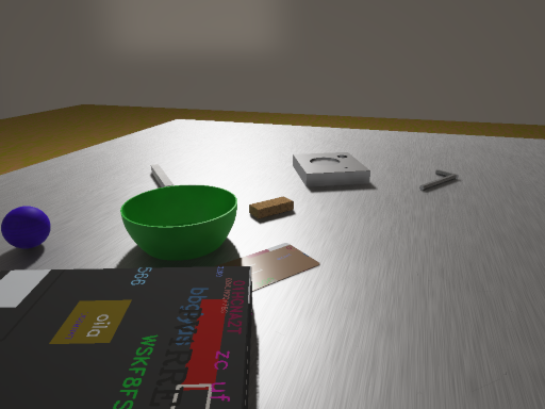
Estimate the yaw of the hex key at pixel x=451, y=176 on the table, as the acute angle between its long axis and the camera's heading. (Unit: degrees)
53
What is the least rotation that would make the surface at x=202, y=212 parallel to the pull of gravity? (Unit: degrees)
29
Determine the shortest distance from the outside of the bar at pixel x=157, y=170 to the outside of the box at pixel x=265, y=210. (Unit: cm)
13.0
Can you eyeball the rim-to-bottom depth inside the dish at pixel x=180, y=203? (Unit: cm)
4.1
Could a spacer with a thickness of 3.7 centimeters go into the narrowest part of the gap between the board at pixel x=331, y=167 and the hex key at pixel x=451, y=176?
yes
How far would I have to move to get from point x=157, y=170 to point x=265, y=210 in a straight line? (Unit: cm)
22.7
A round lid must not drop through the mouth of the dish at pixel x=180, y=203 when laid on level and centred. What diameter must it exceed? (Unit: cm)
11.2
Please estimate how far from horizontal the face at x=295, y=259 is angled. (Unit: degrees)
0
